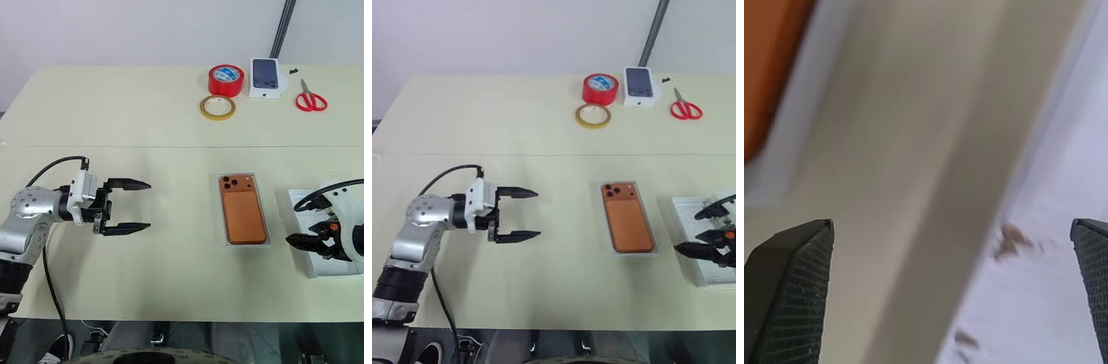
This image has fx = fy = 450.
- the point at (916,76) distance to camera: 14.2 centimeters
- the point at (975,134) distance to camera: 14.0 centimeters
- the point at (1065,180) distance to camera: 13.7 centimeters
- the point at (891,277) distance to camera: 14.3 centimeters
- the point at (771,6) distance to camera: 12.6 centimeters
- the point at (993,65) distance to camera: 13.9 centimeters
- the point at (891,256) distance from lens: 14.3 centimeters
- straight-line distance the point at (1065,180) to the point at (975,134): 3.1 centimeters
